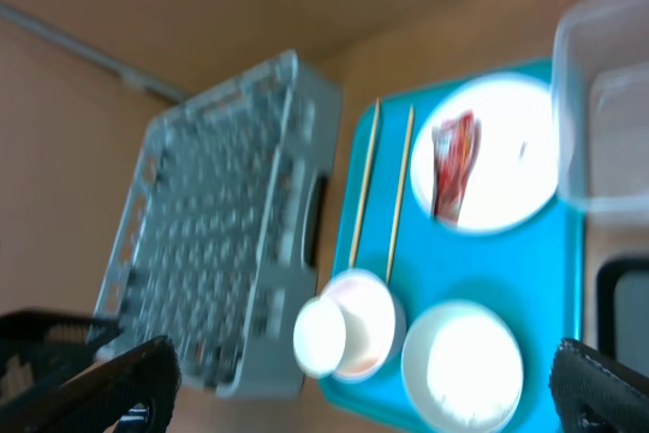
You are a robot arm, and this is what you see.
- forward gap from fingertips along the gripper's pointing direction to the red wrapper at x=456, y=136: 397 millimetres.
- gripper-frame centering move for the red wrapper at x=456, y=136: Right by 110 millimetres and down by 38 millimetres.
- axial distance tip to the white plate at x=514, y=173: 336 millimetres.
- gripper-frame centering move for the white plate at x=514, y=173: Right by 164 millimetres and down by 65 millimetres.
